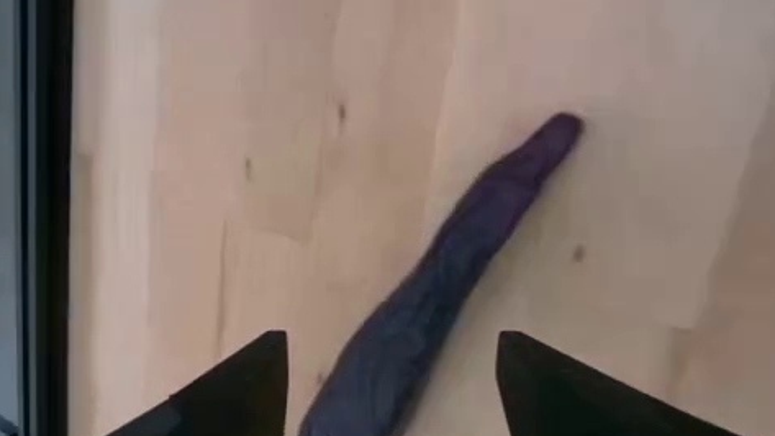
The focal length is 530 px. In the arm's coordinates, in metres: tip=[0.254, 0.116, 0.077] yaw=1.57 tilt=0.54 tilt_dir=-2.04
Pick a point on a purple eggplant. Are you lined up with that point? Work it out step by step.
Purple eggplant: pixel (433, 322)
Spot straight below the gripper: (504, 289)
Error right in the picture ≈ -0.018 m
Error up in the picture ≈ -0.009 m
Picture right, in the arm's axes = (cos(yaw), sin(yaw)) = (cos(1.57), sin(1.57)) = (0.001, 1.000)
Picture up, in the arm's axes = (-sin(yaw), cos(yaw)) = (-1.000, 0.001)
Move = error right × picture right + error up × picture up = -0.018 × (0.001, 1.000) + (-0.009) × (-1.000, 0.001) = (0.009, -0.018) m
Goal = tip + move = (0.254, 0.116) + (0.009, -0.018) = (0.263, 0.098) m
Distance to move = √(0.009² + (-0.018)²) = 0.02012 m
Lined up (within 0.02 m)? 0.02012 ≥ 0.02, so no
